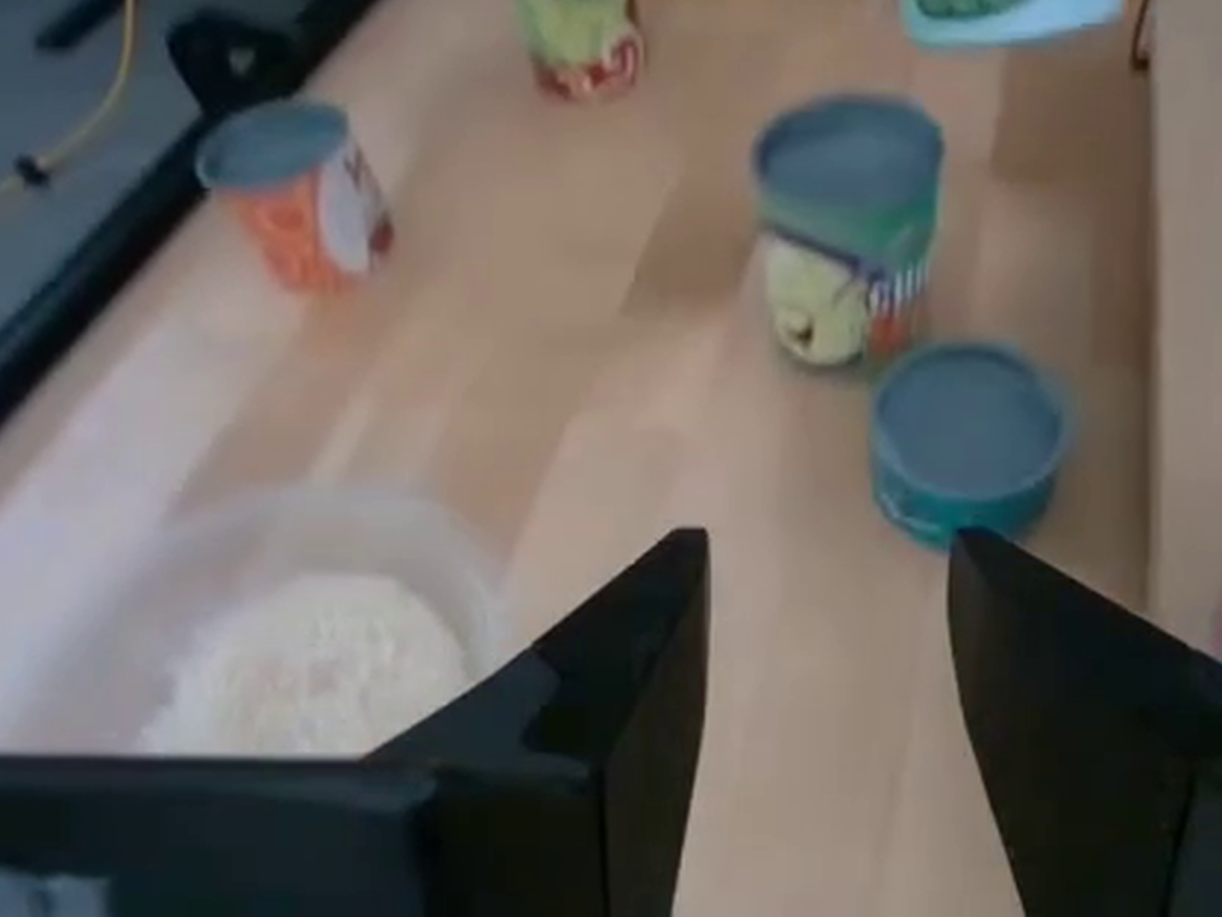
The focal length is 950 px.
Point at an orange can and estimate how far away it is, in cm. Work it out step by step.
Location: (280, 163)
Endpoints: (245, 112), (369, 272)
Apparent size = sqrt((369 - 245)**2 + (272 - 112)**2) = 202 px
Actual size ~ 8.4 cm
Depth = focal length * actual size / apparent size = 950 * 8.4 / 202 = 39.5 cm
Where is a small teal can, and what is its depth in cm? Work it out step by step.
Location: (973, 430)
Endpoints: (870, 446), (1067, 446)
Apparent size = 1067 - 870 = 197 px
Actual size ~ 6.1 cm
Depth = focal length * actual size / apparent size = 950 * 6.1 / 197 = 29.4 cm
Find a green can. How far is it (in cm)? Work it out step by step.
Location: (850, 154)
Endpoints: (848, 95), (848, 362)
Apparent size = 362 - 95 = 267 px
Actual size ~ 9.5 cm
Depth = focal length * actual size / apparent size = 950 * 9.5 / 267 = 33.8 cm
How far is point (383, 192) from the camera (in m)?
0.47
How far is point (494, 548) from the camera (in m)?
0.33
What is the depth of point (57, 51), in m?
2.33
